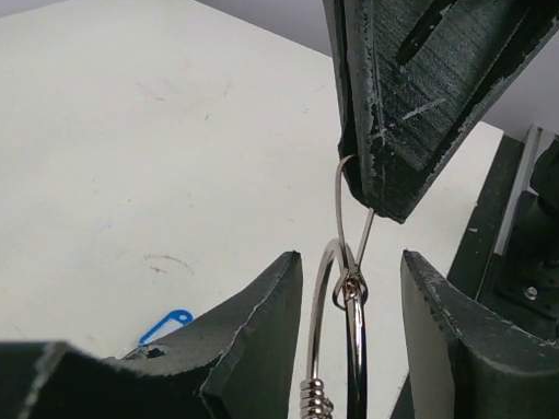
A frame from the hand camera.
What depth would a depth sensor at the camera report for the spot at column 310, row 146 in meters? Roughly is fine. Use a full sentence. The spot at column 310, row 146 is at a depth of 0.60 metres.
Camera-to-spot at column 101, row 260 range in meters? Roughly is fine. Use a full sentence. The spot at column 101, row 260 is at a depth of 0.44 metres.
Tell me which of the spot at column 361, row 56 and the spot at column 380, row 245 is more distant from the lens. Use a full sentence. Depth comparison of the spot at column 361, row 56 and the spot at column 380, row 245: the farther is the spot at column 380, row 245.
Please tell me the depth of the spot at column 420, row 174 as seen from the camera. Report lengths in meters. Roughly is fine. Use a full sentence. The depth of the spot at column 420, row 174 is 0.11 metres.
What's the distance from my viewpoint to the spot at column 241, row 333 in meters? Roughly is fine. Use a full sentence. In camera coordinates, the spot at column 241, row 333 has a depth of 0.08 metres.
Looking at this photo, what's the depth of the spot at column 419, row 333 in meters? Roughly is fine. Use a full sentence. From the viewpoint of this photo, the spot at column 419, row 333 is 0.10 metres away.
